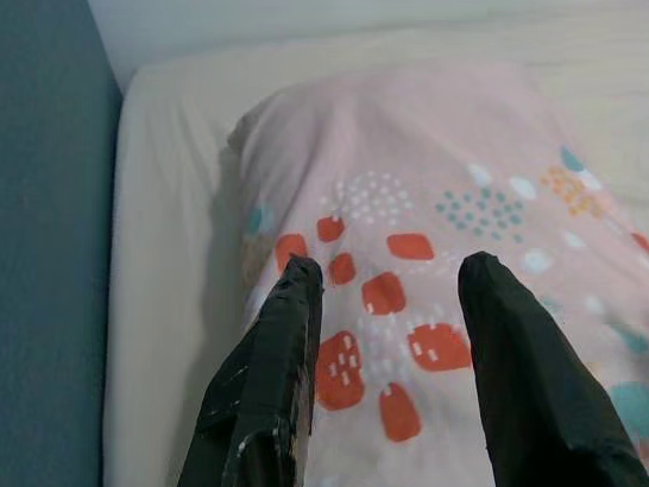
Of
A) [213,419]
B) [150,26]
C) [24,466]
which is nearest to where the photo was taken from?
[213,419]

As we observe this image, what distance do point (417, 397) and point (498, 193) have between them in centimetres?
17.8

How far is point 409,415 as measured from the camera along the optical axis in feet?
0.837

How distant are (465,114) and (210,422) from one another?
420 millimetres

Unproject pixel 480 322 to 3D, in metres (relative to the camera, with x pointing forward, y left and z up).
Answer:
(0.092, -0.030, -0.015)

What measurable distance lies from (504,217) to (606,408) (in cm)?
30.2

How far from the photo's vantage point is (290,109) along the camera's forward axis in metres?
0.472

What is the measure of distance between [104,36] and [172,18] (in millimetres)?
120

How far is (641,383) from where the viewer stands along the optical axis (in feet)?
0.890

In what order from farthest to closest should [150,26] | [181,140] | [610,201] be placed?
[150,26] > [181,140] > [610,201]

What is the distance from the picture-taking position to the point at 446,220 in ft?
1.145

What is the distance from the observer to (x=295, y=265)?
104mm

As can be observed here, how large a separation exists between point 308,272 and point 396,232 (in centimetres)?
25.2

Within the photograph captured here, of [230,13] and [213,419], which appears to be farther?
[230,13]

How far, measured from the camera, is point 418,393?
10.35 inches

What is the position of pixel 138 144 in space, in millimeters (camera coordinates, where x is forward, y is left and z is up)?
(691, 264, 141)

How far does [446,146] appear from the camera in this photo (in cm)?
39.8

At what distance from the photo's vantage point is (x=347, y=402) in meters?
0.257

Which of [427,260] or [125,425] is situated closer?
[427,260]

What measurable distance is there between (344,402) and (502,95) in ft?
1.163

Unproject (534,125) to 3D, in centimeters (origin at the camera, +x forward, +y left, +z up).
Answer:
(43.4, -19.2, 10.8)

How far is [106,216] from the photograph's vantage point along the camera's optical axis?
0.600 metres

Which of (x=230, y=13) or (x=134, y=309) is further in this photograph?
(x=230, y=13)
